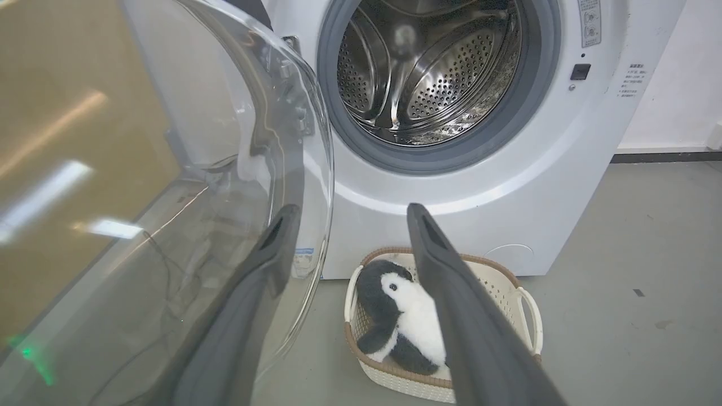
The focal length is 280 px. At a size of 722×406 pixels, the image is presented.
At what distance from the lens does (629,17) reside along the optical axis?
31.9cm

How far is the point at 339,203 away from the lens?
519 millimetres

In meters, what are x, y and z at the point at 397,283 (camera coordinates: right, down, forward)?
(0.067, 0.156, 0.489)

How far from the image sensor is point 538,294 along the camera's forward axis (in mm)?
632

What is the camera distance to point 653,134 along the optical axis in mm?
951

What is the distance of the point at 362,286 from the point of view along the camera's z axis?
49.7 centimetres

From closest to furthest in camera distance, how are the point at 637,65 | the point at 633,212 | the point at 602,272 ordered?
the point at 637,65 → the point at 602,272 → the point at 633,212

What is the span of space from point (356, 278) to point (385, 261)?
66 mm

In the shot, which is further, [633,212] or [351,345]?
[633,212]

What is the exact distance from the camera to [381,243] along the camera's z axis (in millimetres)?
581

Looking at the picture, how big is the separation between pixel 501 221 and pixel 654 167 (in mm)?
968

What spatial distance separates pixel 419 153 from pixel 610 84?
283 millimetres

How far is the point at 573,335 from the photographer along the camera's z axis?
552 mm

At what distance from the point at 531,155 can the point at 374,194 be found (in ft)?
0.912

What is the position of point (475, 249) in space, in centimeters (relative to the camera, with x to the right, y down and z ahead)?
(24.4, 11.3, 58.2)

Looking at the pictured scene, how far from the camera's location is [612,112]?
393 millimetres

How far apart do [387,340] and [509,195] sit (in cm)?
32.9

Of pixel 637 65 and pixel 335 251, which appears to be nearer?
pixel 637 65

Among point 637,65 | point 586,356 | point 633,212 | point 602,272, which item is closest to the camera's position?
point 637,65

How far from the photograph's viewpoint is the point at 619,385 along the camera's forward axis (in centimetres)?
47.1

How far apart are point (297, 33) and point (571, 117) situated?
0.429 meters

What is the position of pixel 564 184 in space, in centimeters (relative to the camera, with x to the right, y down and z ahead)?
(35.9, -2.1, 47.5)
